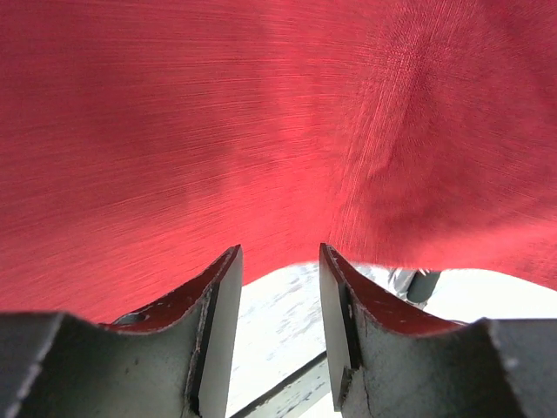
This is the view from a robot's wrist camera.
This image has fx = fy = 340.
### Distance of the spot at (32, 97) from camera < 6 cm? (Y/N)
N

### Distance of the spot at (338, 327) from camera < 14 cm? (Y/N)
Y

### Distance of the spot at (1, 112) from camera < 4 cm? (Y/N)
N

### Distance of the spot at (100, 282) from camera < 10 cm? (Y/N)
N

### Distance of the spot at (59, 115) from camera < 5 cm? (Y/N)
N

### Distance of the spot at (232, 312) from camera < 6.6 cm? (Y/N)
N

